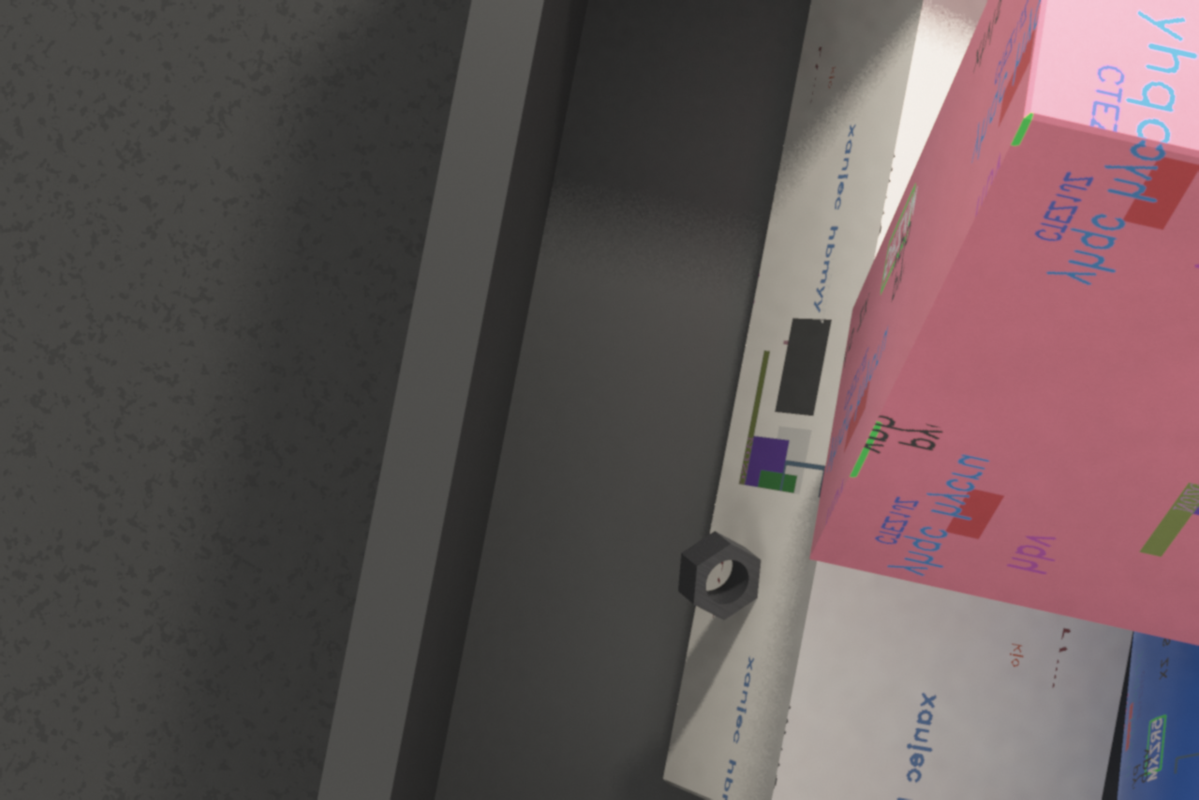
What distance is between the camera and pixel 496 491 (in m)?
0.853

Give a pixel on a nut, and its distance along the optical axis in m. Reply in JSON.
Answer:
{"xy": [732, 587], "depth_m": 0.791}

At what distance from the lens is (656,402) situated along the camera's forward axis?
85.3cm

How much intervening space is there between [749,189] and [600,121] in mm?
40

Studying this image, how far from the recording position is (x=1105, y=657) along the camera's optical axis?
0.782 meters

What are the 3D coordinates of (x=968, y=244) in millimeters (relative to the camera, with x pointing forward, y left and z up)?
(575, -61, 25)

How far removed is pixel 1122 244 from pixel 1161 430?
2.62 inches

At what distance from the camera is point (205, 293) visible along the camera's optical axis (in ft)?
2.818

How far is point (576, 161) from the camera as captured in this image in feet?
2.805

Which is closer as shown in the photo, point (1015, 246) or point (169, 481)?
point (1015, 246)

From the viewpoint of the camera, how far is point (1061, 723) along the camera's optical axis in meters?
0.779

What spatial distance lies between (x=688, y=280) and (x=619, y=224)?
22 millimetres

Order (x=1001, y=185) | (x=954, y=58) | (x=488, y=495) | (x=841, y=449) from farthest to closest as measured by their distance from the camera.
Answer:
(x=488, y=495) → (x=954, y=58) → (x=841, y=449) → (x=1001, y=185)

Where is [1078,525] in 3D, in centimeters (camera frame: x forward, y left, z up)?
(66.4, -9.1, -2.4)

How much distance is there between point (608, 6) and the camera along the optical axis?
0.856m

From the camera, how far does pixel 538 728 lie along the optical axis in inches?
33.50

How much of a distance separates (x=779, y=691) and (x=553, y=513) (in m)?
0.107

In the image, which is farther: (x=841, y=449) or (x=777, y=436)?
(x=777, y=436)
